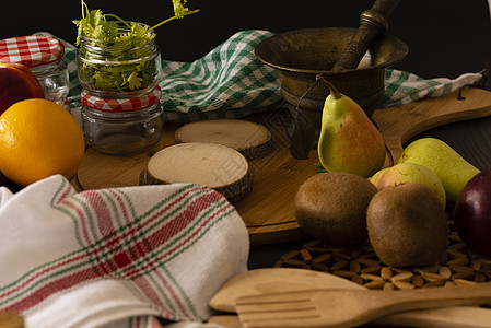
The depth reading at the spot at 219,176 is 0.874 metres.
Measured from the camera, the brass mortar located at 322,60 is 1.002 metres away.
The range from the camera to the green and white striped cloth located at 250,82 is 1.078 metres.
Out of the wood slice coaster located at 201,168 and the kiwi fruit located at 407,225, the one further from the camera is the wood slice coaster.
